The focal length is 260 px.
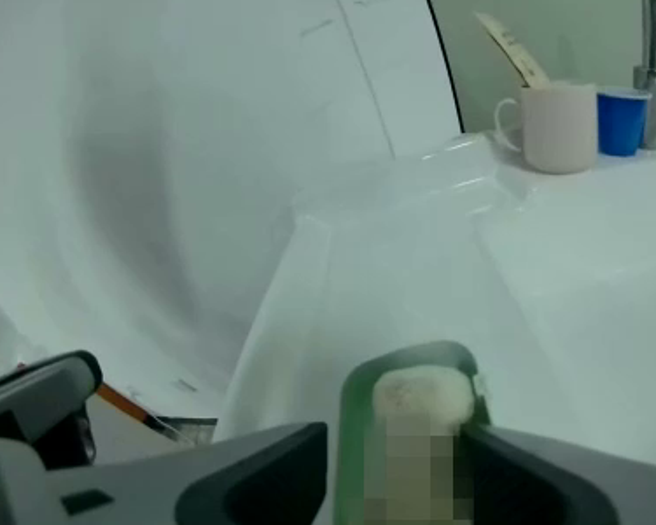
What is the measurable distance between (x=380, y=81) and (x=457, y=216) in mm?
193

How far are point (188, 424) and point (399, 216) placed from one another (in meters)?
1.514

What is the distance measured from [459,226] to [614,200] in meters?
0.200

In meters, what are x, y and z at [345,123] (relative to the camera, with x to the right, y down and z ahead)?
(0.018, -0.183, 0.334)

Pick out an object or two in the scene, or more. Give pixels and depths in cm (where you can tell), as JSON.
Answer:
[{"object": "dished soap", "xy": [424, 399]}, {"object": "white counter", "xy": [345, 270], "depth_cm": 26.7}]

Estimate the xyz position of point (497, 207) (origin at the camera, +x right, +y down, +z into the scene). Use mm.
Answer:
(180, -65, 248)

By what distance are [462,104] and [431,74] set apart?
6.57 inches

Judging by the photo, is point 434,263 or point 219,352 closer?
point 434,263

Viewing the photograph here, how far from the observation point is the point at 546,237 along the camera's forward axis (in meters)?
0.218

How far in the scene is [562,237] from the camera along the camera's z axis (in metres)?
0.215

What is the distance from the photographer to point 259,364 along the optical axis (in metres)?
0.192

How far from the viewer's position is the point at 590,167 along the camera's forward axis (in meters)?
0.201

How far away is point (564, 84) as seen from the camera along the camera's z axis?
180 millimetres

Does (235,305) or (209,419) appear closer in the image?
(235,305)

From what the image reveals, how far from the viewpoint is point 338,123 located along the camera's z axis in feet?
1.101

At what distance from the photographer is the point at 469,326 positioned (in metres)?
0.155

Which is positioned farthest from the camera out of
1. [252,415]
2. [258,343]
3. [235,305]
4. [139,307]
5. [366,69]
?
[139,307]

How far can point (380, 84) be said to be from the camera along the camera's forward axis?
0.297 m
